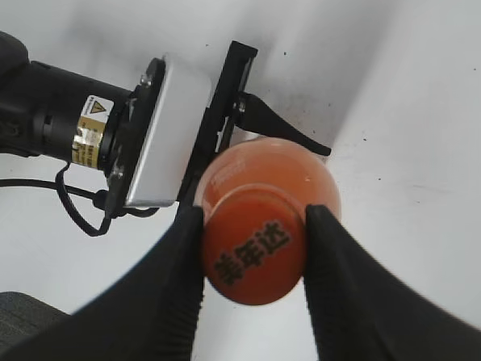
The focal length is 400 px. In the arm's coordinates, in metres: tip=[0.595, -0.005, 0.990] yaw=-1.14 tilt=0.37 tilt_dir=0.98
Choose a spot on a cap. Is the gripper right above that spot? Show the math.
Cap: pixel (252, 254)
Spot straight below the gripper: (256, 236)
Error right in the picture ≈ 0.002 m
Error up in the picture ≈ 0.000 m
Picture right, in the arm's axes = (cos(yaw), sin(yaw)) = (cos(-1.14), sin(-1.14)) = (0.418, -0.909)
Picture up, in the arm's axes = (-sin(yaw), cos(yaw)) = (0.909, 0.418)
Move = error right × picture right + error up × picture up = 0.002 × (0.418, -0.909) + 0.000 × (0.909, 0.418) = (0.001, -0.002) m
Target = tip + move = (0.595, -0.005) + (0.001, -0.002) = (0.596, -0.007) m
Distance to move = √(0.001² + (-0.002)²) = 0.002 m
Lined up (within 0.02 m)? 0.002 < 0.02, so yes
